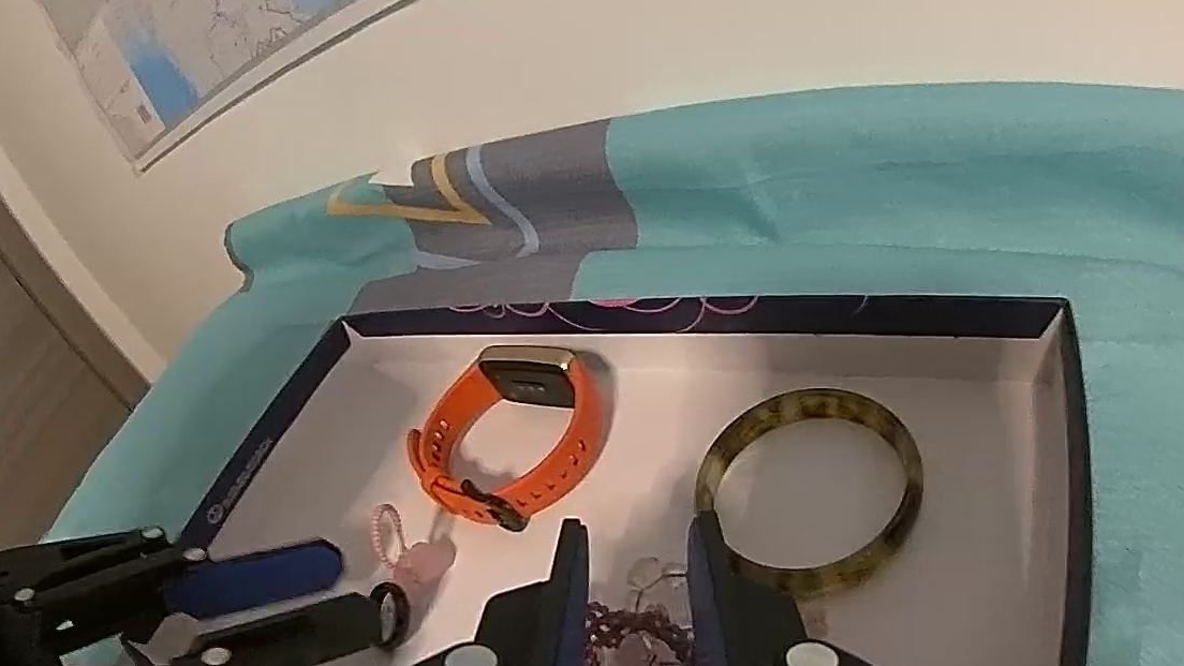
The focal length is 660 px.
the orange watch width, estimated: 65 millimeters
